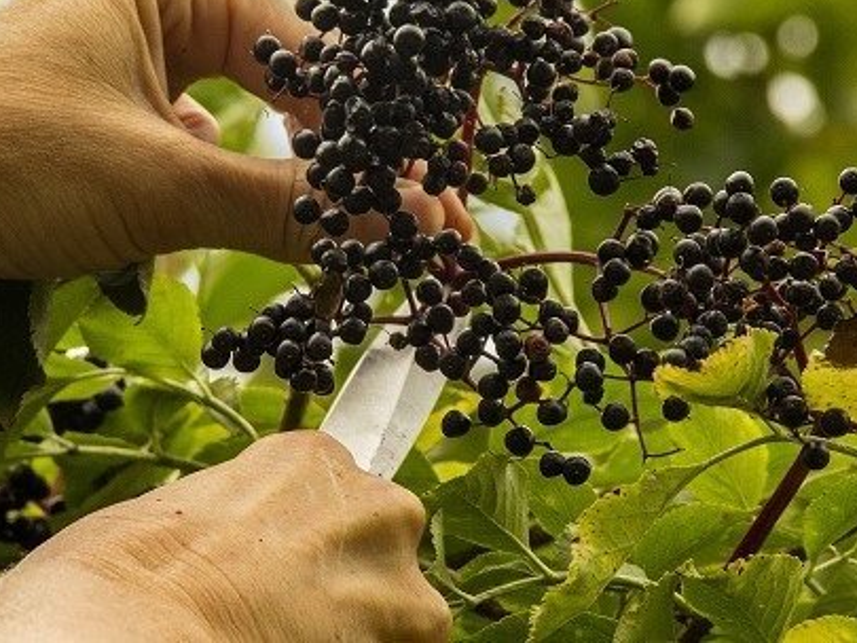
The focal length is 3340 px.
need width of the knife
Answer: 21 mm
